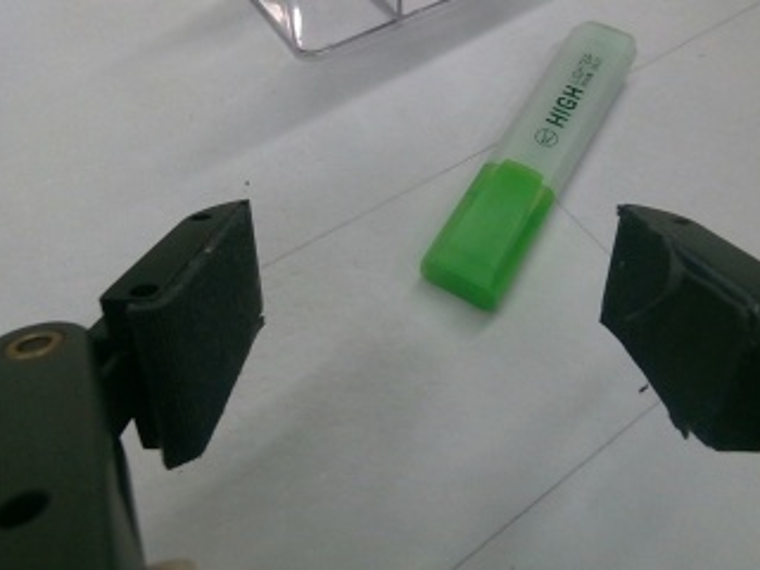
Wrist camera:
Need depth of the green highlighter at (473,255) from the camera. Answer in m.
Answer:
0.143
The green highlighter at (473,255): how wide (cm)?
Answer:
2.4
